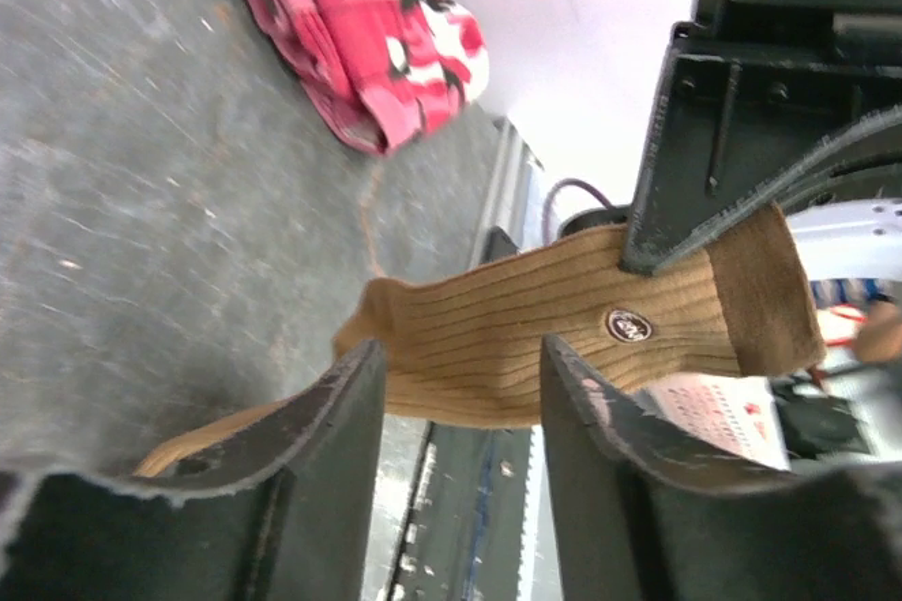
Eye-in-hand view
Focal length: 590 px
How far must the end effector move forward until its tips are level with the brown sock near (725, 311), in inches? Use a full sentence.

To be level with the brown sock near (725, 311), the gripper must still advance 1.1 inches.

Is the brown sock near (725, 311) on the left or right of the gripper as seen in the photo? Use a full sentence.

The side of the gripper that the brown sock near (725, 311) is on is the right.

